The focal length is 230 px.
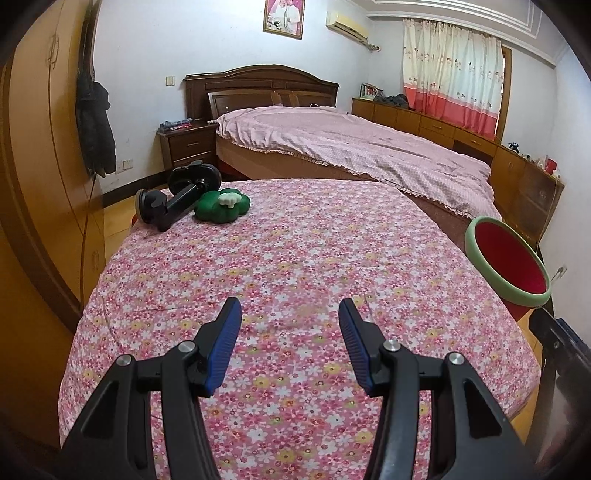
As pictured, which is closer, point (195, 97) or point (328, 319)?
point (328, 319)

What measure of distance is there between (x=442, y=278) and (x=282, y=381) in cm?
25.0

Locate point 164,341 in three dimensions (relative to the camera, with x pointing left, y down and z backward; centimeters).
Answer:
(12.4, 9.4, -18.1)

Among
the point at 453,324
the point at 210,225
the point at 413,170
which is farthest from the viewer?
the point at 413,170

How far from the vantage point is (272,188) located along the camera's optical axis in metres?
0.454

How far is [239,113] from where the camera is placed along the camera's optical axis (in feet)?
5.568

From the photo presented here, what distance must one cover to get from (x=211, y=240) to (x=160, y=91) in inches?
75.56

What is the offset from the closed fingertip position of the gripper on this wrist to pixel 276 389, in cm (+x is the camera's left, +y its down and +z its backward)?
(1.3, 8.3, -2.7)

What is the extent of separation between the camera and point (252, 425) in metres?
0.131

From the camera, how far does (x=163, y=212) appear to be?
0.309 metres

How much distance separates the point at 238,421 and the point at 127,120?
207.6 cm

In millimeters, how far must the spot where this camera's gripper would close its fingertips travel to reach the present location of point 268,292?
117

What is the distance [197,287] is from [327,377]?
0.168m

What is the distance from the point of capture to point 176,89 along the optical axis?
1.421 metres

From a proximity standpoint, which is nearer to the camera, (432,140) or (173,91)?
(173,91)

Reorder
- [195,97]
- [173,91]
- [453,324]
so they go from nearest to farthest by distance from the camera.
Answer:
[453,324], [173,91], [195,97]

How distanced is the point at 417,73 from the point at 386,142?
224.6 centimetres

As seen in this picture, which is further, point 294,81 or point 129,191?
point 294,81

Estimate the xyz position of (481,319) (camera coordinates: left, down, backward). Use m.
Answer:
(-0.238, 0.095, -0.201)

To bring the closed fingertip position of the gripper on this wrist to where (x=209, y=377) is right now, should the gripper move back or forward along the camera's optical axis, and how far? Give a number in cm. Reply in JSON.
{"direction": "back", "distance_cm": 6.5}

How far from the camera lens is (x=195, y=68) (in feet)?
4.649

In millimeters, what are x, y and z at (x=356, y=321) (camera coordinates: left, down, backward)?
(-28, 34, -95)

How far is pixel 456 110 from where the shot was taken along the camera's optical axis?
7.044 feet

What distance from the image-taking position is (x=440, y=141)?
2313 mm

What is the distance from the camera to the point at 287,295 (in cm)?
23.9

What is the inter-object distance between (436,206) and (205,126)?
1643mm

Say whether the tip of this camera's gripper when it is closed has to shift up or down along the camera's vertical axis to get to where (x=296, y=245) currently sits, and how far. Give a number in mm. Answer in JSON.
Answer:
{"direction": "up", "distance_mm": 33}
